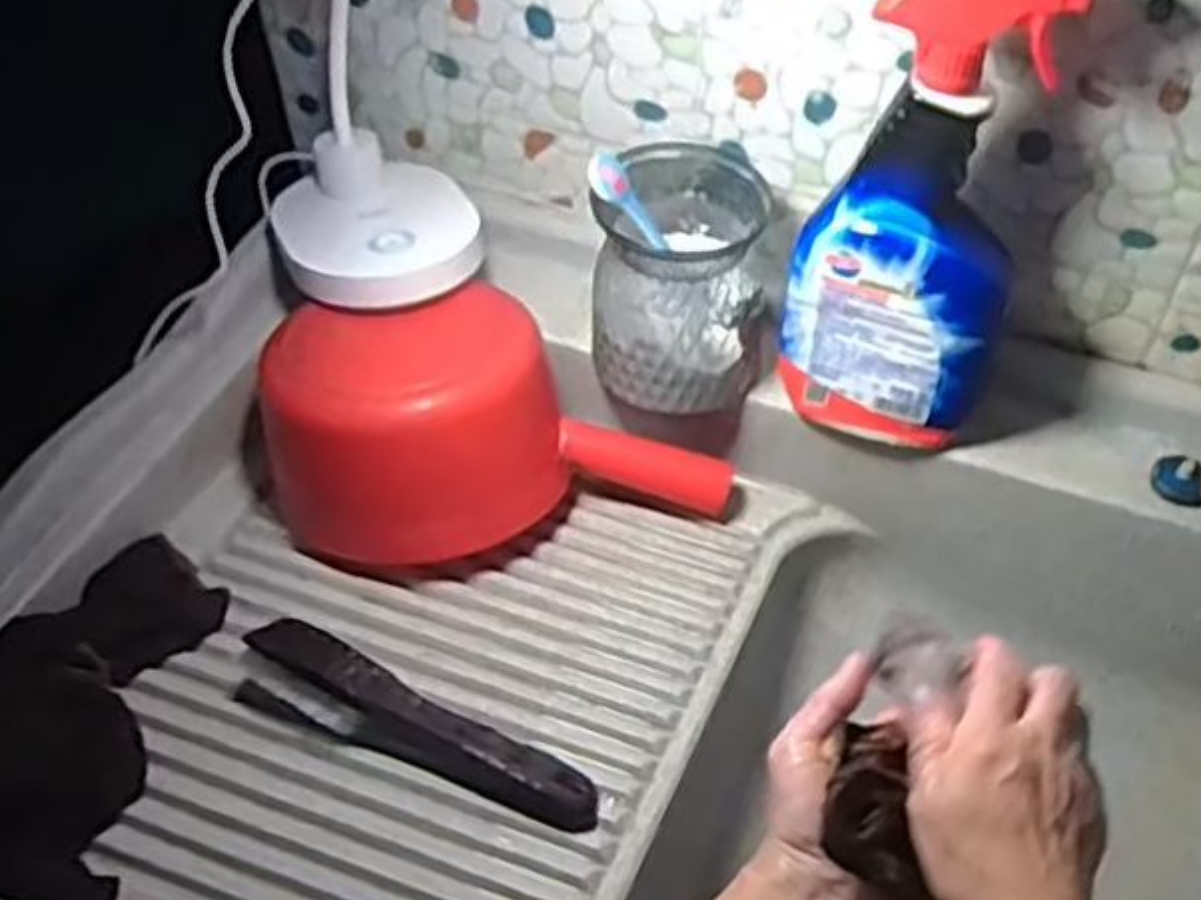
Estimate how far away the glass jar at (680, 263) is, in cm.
73.1
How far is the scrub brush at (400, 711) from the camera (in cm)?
64.3
